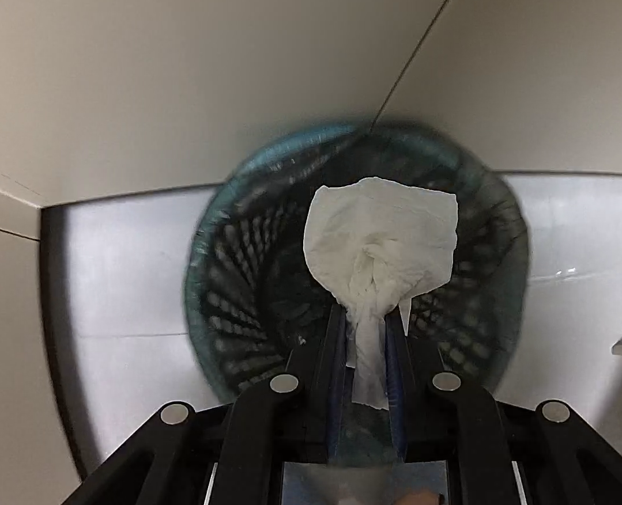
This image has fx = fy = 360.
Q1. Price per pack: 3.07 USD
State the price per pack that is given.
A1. The price per pack is 3.07 USD.

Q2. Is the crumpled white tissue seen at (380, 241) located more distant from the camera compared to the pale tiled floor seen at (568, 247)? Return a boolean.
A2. false

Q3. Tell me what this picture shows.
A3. A black gripper holds a crumpled white tissue over a round, lined wastebasket standing on a pale floor beside light-coloured panels.

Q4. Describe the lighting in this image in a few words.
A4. Dim and slightly shadowy

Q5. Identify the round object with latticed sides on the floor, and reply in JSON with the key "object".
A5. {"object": "wastebasket"}

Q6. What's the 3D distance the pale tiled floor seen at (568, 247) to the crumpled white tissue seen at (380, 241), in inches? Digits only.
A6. 24.6

